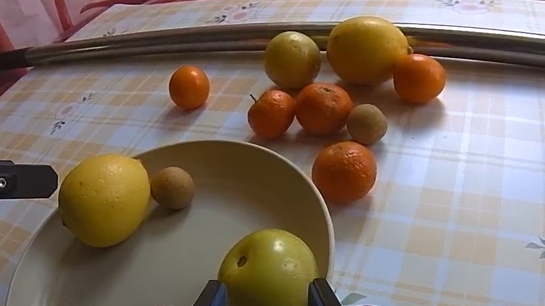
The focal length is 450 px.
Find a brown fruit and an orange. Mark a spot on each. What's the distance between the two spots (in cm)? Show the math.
Brown fruit: at (367, 126), depth ≈ 27.9 cm
Orange: at (344, 168), depth ≈ 24.3 cm
Offset in the image plane ≈ 3.6 cm
Depth offset = 27.9 - 24.3 = 3.6 cm
Straight-line distance = √(offset in the image plane² + depth offset²) = √(3.6² + 3.6²) = 5.1 cm
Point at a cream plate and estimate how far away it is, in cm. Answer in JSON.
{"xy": [248, 190], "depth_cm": 27.3}
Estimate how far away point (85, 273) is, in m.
0.26
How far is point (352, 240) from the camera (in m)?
0.24
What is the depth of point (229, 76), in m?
0.40
